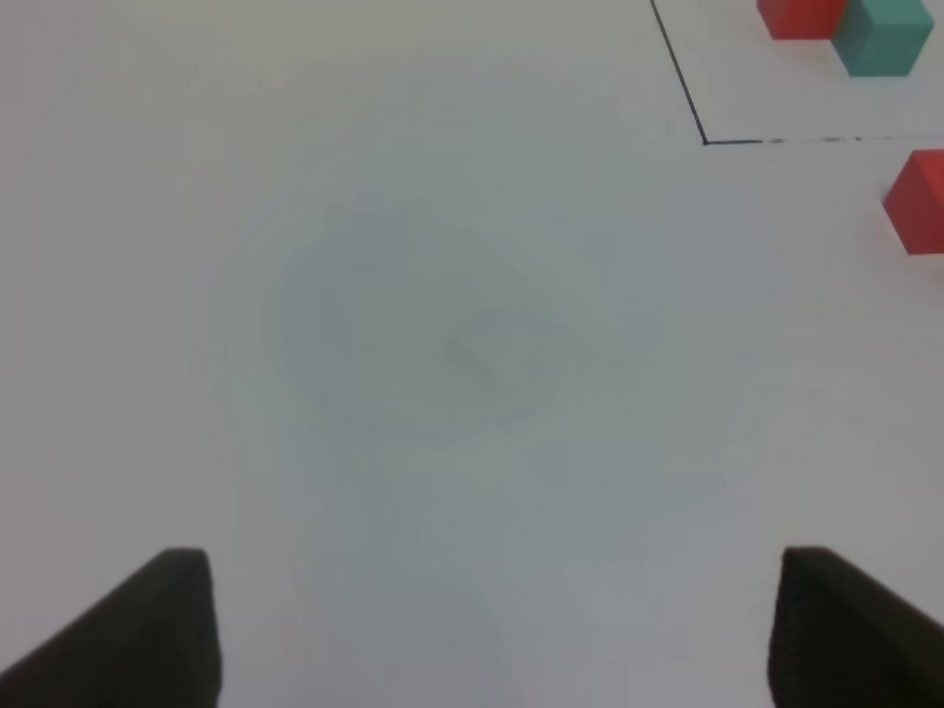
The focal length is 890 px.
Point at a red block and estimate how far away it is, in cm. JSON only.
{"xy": [916, 198], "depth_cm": 43.6}
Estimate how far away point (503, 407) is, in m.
0.38
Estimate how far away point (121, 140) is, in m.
0.47
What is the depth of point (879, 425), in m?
0.38
